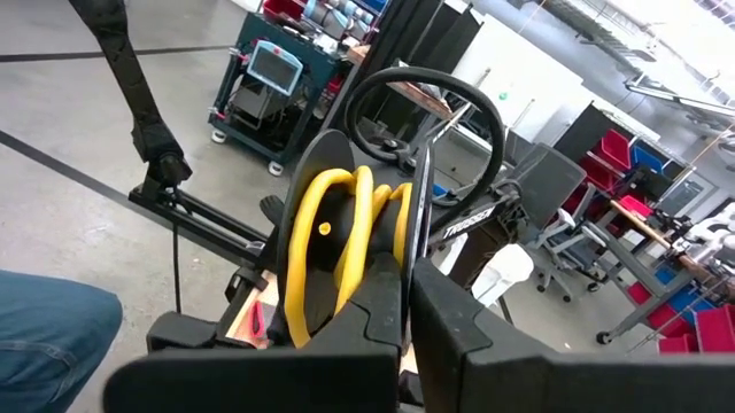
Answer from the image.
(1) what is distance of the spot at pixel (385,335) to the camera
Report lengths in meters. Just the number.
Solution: 0.06
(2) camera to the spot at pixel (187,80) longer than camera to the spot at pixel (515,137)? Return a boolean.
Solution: false
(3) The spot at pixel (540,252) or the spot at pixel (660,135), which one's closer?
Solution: spot at pixel (540,252)
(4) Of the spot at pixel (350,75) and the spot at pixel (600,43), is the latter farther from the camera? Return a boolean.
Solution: true
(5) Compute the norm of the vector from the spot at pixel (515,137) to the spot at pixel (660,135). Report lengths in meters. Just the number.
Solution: 2.10
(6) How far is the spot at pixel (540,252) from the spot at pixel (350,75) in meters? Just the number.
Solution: 2.85
